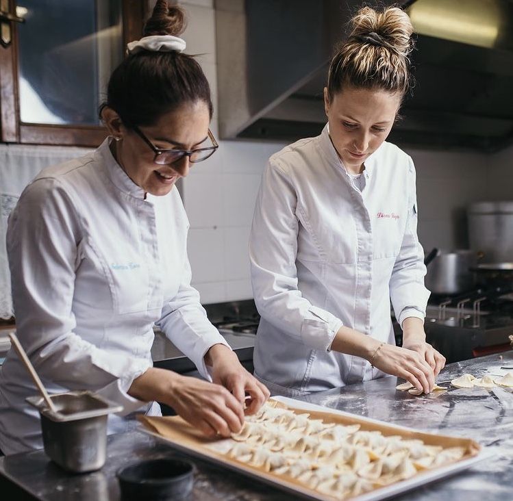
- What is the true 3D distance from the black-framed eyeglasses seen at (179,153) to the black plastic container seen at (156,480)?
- 0.67 meters
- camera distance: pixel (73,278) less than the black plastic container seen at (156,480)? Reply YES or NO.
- NO
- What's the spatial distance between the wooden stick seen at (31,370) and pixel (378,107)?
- 1.06 meters
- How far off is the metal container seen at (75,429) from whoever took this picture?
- 1.88 meters
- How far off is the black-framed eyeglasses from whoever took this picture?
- 2.11 meters
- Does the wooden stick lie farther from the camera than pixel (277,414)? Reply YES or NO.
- NO
